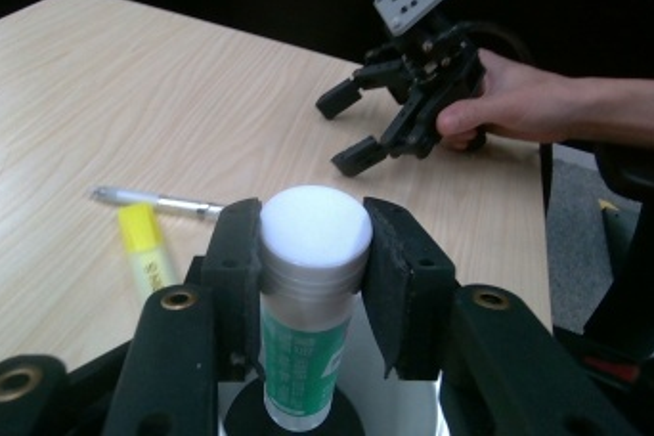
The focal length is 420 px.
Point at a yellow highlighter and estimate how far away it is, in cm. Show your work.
Pixel: (153, 272)
Opposite edges: (129, 257), (166, 247)
Apparent size = √((166 − 129)² + (257 − 247)²) = 38 px
Real size ≈ 2.4 cm
Distance from the camera = focal length × real size ÷ apparent size = 420 × 2.4 ÷ 38 = 26.5 cm
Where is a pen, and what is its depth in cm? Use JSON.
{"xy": [115, 196], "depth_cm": 30.5}
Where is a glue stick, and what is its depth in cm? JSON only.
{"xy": [314, 220], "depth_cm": 9.4}
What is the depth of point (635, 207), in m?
1.312
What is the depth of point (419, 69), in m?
0.318
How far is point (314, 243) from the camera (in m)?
0.091
